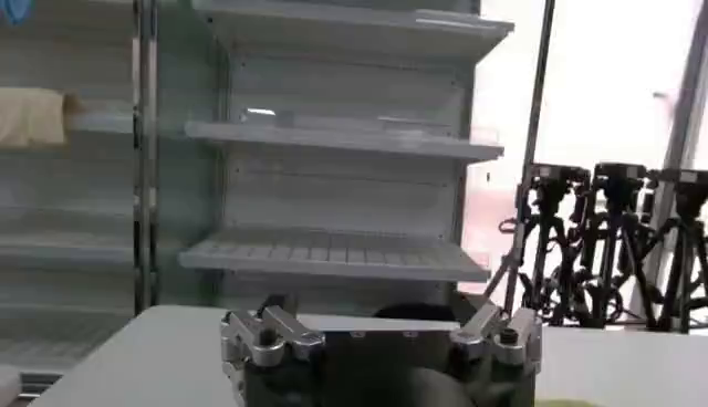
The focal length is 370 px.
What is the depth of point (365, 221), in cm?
140.2
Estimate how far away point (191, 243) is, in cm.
114.6
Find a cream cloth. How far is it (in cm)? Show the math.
Pixel: (33, 107)
Edges: (34, 89), (34, 145)
Size in pixels = 145 − 89 = 56 px
Real size ≈ 14.7 cm
Distance = focal length × real size ÷ size in pixels = 370 × 14.7 ÷ 56 = 97.1 cm
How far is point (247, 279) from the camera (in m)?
1.372
